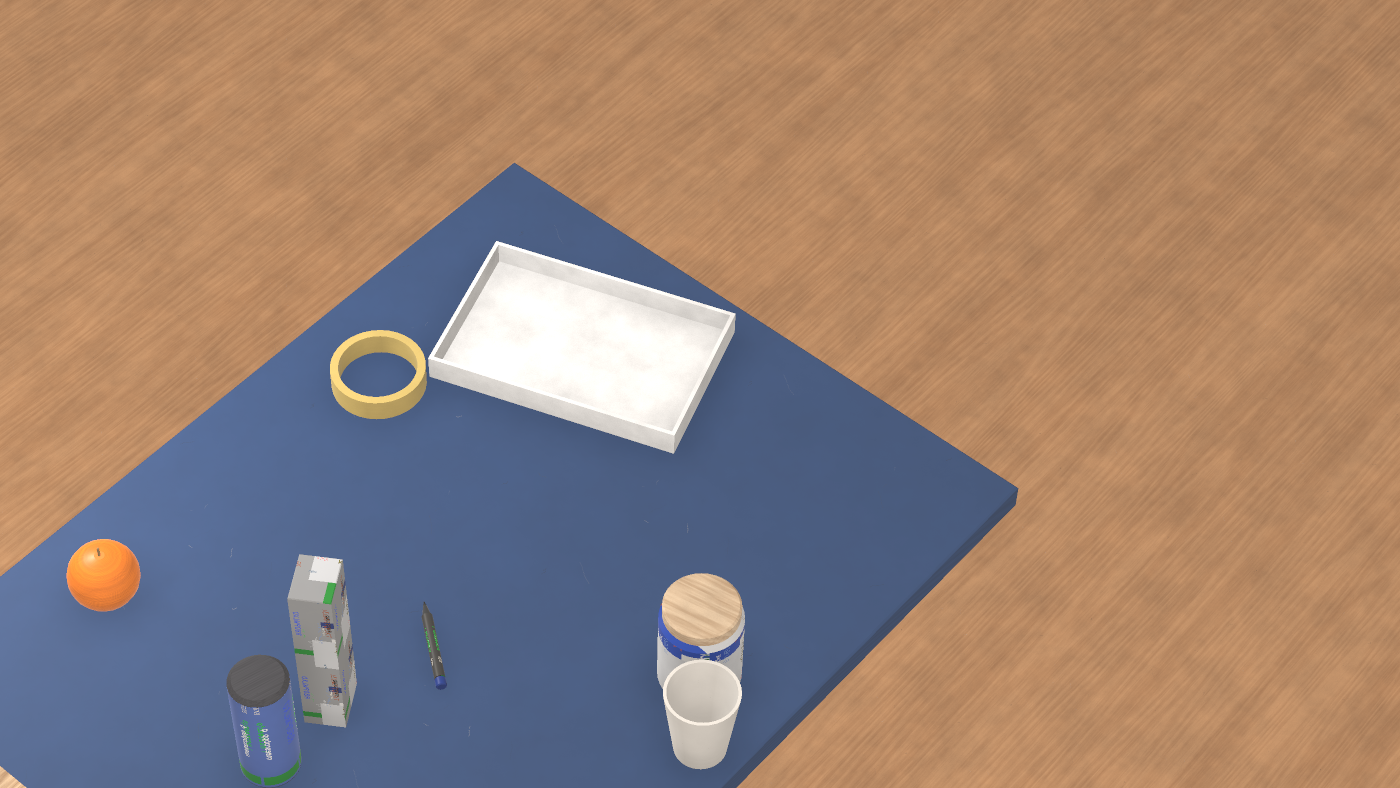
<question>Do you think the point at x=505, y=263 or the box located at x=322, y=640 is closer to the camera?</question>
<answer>the box located at x=322, y=640</answer>
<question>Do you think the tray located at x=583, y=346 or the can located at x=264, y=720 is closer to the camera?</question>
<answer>the can</answer>
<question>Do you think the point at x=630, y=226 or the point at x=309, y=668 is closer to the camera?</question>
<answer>the point at x=309, y=668</answer>
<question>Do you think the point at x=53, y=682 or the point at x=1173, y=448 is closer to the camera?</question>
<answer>the point at x=53, y=682</answer>
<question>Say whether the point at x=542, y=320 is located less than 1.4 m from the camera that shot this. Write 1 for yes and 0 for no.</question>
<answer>0</answer>
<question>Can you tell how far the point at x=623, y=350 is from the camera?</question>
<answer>about 3.0 m</answer>
